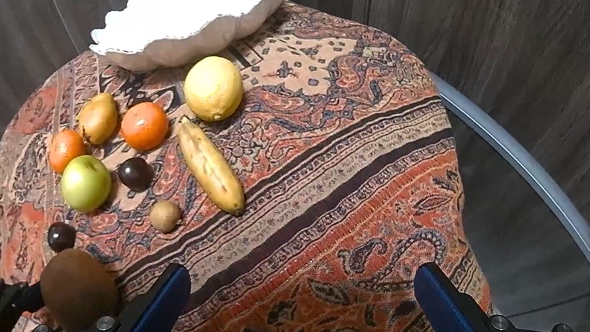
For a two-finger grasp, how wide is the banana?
Around 2.5 centimetres

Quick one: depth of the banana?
Around 18.3 centimetres

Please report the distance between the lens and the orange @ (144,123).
Around 20.4 centimetres

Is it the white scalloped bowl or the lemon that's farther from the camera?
The white scalloped bowl

